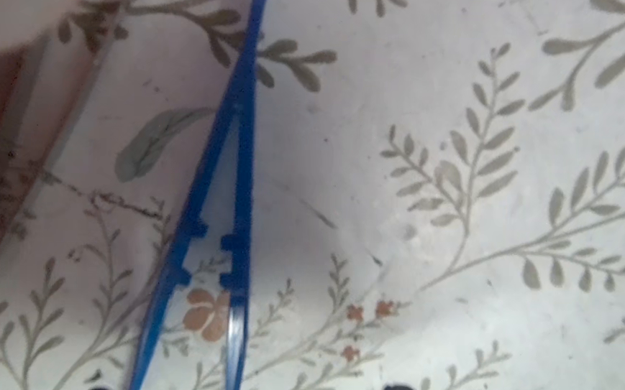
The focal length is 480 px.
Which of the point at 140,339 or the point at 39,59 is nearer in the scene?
the point at 39,59

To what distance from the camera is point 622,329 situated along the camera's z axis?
0.393ft

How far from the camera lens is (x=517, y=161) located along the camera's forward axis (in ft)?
0.337

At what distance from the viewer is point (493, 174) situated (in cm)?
10.3

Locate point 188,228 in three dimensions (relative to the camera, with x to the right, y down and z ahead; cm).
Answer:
(-2.7, 0.6, 10.1)

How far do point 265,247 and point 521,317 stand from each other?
0.059 meters

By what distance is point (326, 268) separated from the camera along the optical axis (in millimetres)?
108

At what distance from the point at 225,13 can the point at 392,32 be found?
3.2 cm

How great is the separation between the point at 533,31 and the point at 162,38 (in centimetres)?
7.0

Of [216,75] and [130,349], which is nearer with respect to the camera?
[216,75]

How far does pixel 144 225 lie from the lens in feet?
0.331

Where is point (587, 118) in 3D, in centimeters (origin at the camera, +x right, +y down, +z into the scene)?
(5.3, -1.5, 10.1)

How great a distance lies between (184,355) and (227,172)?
4.4 cm

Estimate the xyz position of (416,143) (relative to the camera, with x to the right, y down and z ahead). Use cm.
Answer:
(2.0, -1.0, 10.0)

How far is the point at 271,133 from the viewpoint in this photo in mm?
96

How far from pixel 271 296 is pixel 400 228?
3.1cm

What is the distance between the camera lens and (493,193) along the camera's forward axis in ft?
0.345

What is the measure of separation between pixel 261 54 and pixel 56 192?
51mm

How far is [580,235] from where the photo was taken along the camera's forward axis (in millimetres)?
110

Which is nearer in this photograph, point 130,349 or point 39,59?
point 39,59

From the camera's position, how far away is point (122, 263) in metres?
0.104
